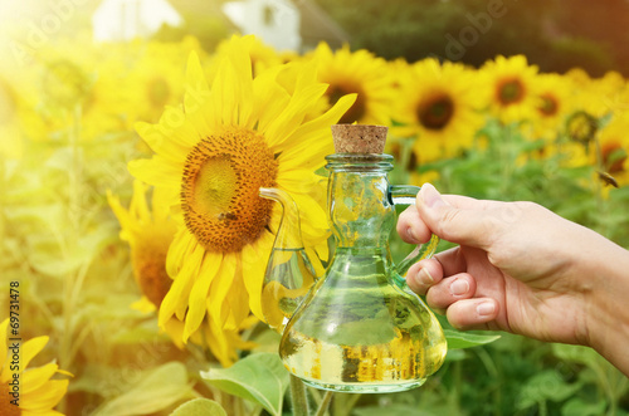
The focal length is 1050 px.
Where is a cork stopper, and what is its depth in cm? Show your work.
Position in the image: (359, 138)
Opposite edges: (332, 136), (385, 138)
Size in the image = √((385 - 332)² + (138 - 136)²) = 53 px
Actual size ≈ 3.3 cm
Distance from the camera = focal length · actual size / size in the image = 1050 · 3.3 / 53 = 65.4 cm
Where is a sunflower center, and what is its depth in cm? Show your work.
Position in the image: (228, 189)
Opposite edges: (215, 250), (239, 130)
Size in the image = √((239 - 215)² + (250 - 130)²) = 122 px
Actual size ≈ 8.9 cm
Distance from the camera = focal length · actual size / size in the image = 1050 · 8.9 / 122 = 76.6 cm
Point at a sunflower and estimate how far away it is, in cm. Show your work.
Position in the image: (230, 182)
Opposite edges: (185, 341), (245, 39)
Size in the image = √((245 - 185)² + (341 - 39)²) = 308 px
Actual size ≈ 22.4 cm
Distance from the camera = focal length · actual size / size in the image = 1050 · 22.4 / 308 = 76.4 cm
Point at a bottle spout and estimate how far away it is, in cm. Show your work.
Position in the image: (286, 265)
Opposite edges: (281, 332), (287, 192)
Size in the image = √((287 - 281)² + (332 - 192)²) = 140 px
Actual size ≈ 9.4 cm
Distance from the camera = focal length · actual size / size in the image = 1050 · 9.4 / 140 = 70.5 cm
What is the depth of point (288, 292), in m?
0.700
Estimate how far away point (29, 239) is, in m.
0.990
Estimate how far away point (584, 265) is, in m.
0.718
